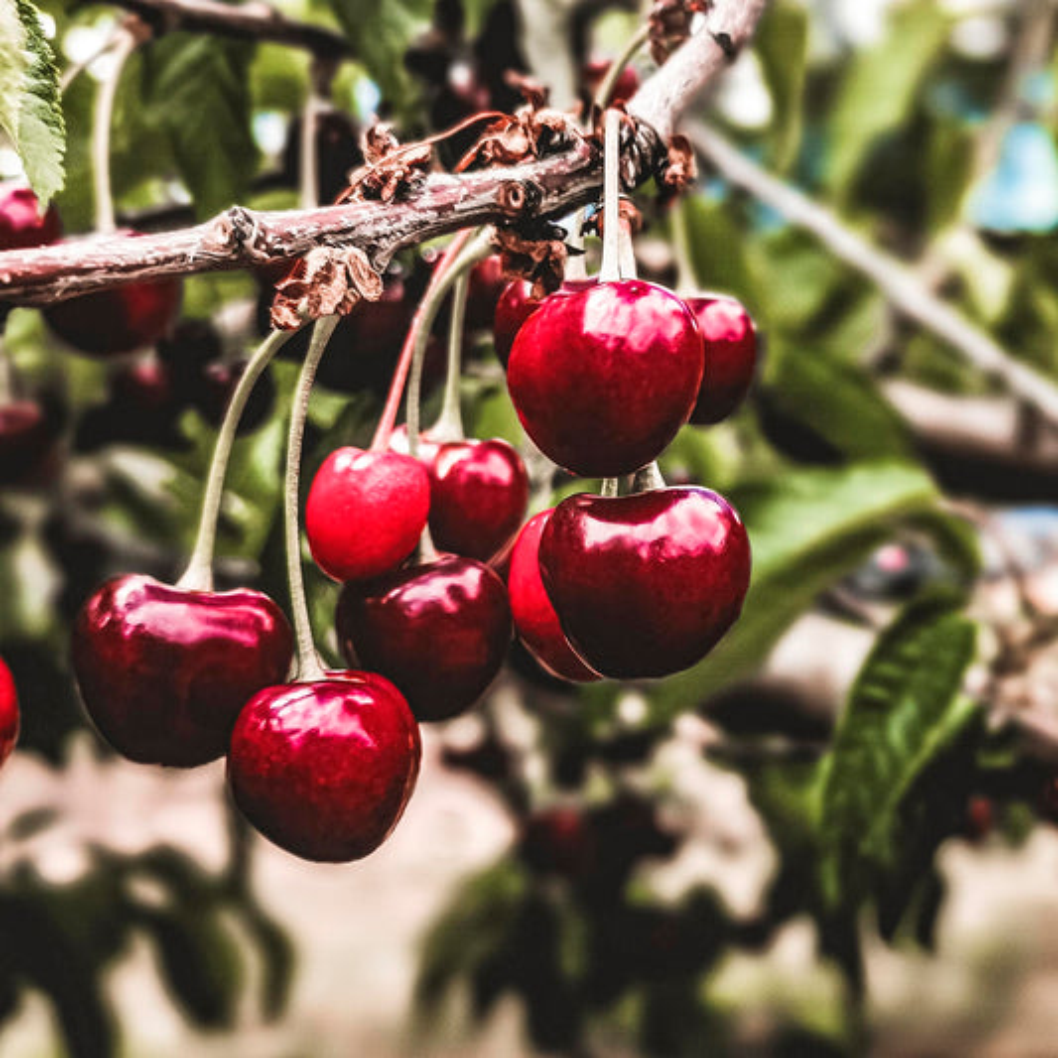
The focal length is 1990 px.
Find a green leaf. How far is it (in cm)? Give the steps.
Location: (892, 743)
Endpoints: (832, 906), (947, 600)
Span in pixels = √((947 − 832)² + (906 − 600)²) = 327 px
Actual span ≈ 5.5 cm
Depth = focal length × actual span ÷ span in pixels = 1990 × 5.5 ÷ 327 = 33.5 cm
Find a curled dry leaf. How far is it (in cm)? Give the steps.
Location: (324, 286)
Endpoints: (272, 310), (370, 264)
Span in pixels = √((370 − 272)² + (310 − 264)²) = 108 px
Actual span ≈ 1.1 cm
Depth = focal length × actual span ÷ span in pixels = 1990 × 1.1 ÷ 108 = 20.3 cm
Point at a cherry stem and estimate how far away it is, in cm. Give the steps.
Location: (292, 503)
Endpoints: (300, 681), (316, 320)
Span in pixels = √((316 − 300)² + (681 − 320)²) = 361 px
Actual span ≈ 4.3 cm
Depth = focal length × actual span ÷ span in pixels = 1990 × 4.3 ÷ 361 = 23.7 cm
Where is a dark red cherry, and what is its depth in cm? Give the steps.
Location: (175, 665)
Endpoints: (78, 683), (292, 642)
Span in pixels = √((292 − 78)² + (683 − 642)²) = 218 px
Actual span ≈ 2.6 cm
Depth = focal length × actual span ÷ span in pixels = 1990 × 2.6 ÷ 218 = 23.7 cm
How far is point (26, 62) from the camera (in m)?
0.216
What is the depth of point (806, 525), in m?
0.359
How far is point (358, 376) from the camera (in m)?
0.311
